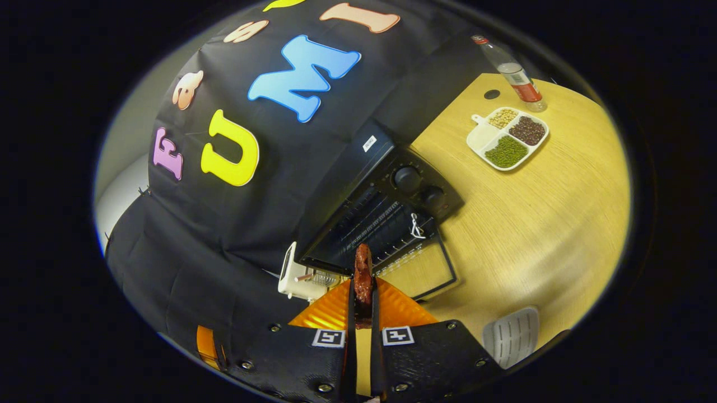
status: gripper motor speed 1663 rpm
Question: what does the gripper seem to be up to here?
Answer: it seems to be holding a reddish-brown item near the open toaster oven.

Question: Depth estimate for pixel 276,317, please. (in cm) Roughly is fine. Leave out the unit.
Answer: 90

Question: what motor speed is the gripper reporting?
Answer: the gripper motor speed is 1663 rpm.

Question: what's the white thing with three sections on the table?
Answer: it's a divided dish holding what look like beans or grains.

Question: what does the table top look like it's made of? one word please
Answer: wood

Question: So how far away from us is the black electric oven near 374,168 in this picture? (in cm) Roughly is fine. Leave out the unit.
Answer: 23

